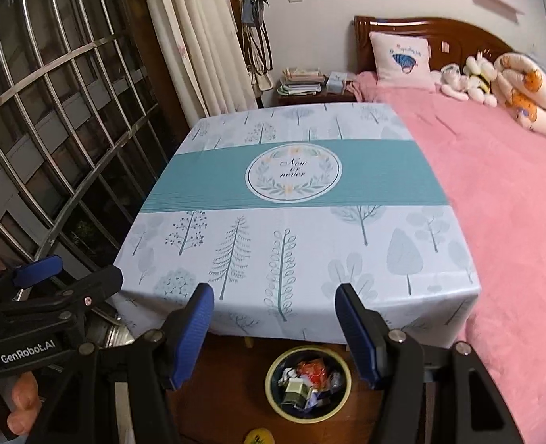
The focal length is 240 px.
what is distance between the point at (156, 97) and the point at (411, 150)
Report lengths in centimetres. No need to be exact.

Straight line: 100 cm.

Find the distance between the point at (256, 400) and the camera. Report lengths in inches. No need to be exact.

29 in.

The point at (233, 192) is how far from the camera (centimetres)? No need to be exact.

It's roughly 49 cm from the lens.

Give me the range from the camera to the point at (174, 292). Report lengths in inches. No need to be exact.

The point at (174, 292) sits about 14 in away.

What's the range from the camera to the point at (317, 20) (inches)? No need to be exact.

It's roughly 46 in from the lens.

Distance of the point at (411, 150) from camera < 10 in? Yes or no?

No

